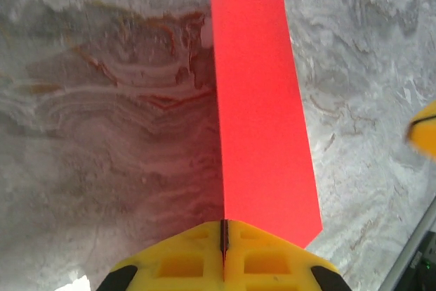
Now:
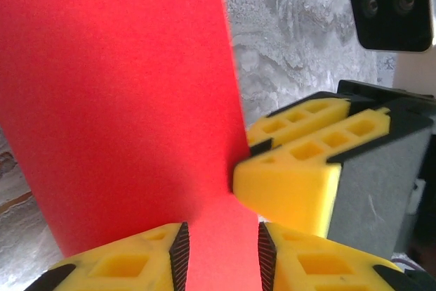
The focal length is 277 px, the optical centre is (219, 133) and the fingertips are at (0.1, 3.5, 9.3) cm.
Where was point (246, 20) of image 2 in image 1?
[324, 5]
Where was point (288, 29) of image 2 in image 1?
[357, 18]
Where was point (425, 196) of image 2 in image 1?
out of view
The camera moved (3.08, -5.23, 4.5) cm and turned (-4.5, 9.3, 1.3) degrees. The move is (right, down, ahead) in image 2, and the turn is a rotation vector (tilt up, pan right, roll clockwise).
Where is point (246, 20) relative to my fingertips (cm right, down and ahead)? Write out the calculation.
Match in image 1: (324, 5)
Lens distortion: small
Without the rotation = (324, 5) rotated by (4.5, -9.3, -1.3) degrees = (275, -18)
Parallax in y = -18 - 20 = -38 px
Pixels from centre = -18 - 133 = -151 px
Depth = (focal length * move down - pixels from centre * move ahead) / parallax = (277 * (-5.23) - (-151) * 4.5) / (-38) = (-1448.71 - (-679.5)) / (-38) = -769.21 / (-38) = 20.2 cm
Right of the camera = (x - centre x) * depth / focal length = (246 - 219) * 20.2 / 277 = 2.0 cm
Down from the camera = (y - centre y) * depth / focal length = (20 - 133) * 20.2 / 277 = -8.2 cm
Offset = (right, down, depth) - fingertips = (2.0, -8.2, 20.2) - (0.1, 3.5, 9.3) = (1.9, -11.7, 10.9) cm
Would the fingertips close on that exact spot? no
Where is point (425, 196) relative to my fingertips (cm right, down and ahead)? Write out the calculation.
Match in image 1: out of view, so can't triangulate
Depth: about 10.9 cm
Right of the camera: about 8.3 cm
Down from the camera: about 2.5 cm
Offset = (right, down, depth) - fingertips = (8.3, 2.5, 10.9) - (0.1, 3.5, 9.3) = (8.2, -1.0, 1.6) cm
Would the fingertips close on that exact spot? no
